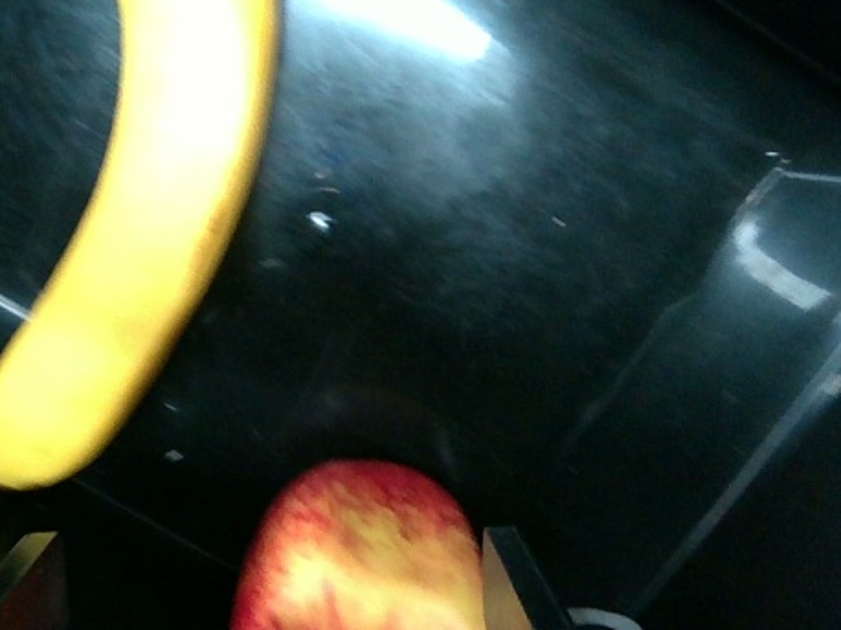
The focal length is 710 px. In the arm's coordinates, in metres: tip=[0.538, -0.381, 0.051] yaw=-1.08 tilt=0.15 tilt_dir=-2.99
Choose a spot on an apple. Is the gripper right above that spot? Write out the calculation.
Apple: pixel (357, 610)
Where the gripper would land: (287, 500)
Error right in the image ~ 0.018 m
Error up in the image ~ -0.012 m
Image right, in the arm's axes = (cos(yaw), sin(yaw)) = (cos(-1.08), sin(-1.08)) = (0.471, -0.882)
Image up, in the arm's axes = (-sin(yaw), cos(yaw)) = (0.882, 0.471)
Move = error right * image right + error up * image up = 0.018 * (0.471, -0.882) + (-0.012) * (0.882, 0.471) = (-0.002, -0.022) m
Goal = tip + move = (0.538, -0.381) + (-0.002, -0.022) = (0.536, -0.403) m
Length of the move = sqrt((-0.002)**2 + (-0.022)**2) = 0.022 m
Lined up (within 0.02 m)? 0.022 >= 0.02, so no
